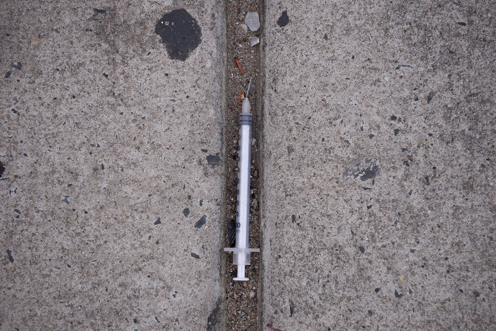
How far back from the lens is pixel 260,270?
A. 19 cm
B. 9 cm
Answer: A
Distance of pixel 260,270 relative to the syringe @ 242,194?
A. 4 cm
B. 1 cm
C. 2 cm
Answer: A
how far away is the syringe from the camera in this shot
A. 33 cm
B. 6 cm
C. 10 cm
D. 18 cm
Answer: D
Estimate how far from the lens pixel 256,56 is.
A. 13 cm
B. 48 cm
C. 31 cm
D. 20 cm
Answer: D
